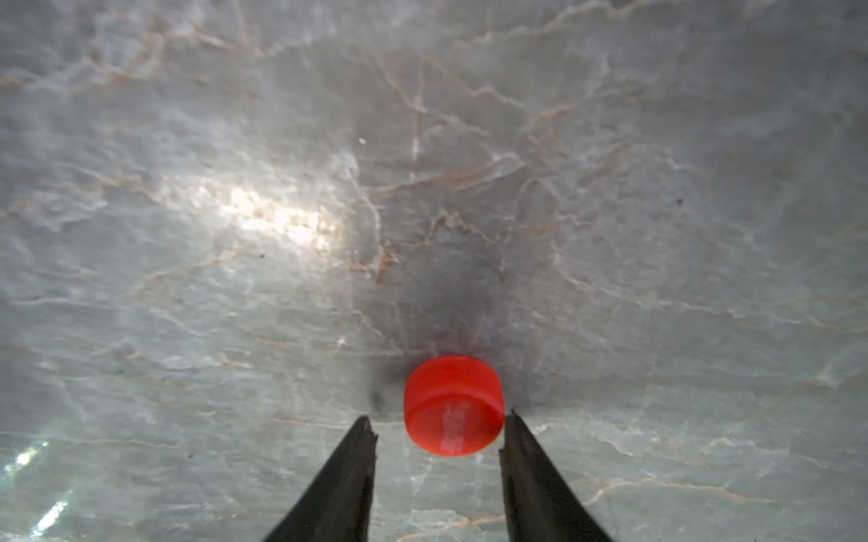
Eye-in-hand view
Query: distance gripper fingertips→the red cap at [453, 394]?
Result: The Euclidean distance from the gripper fingertips to the red cap at [453, 394] is 1.0 in.
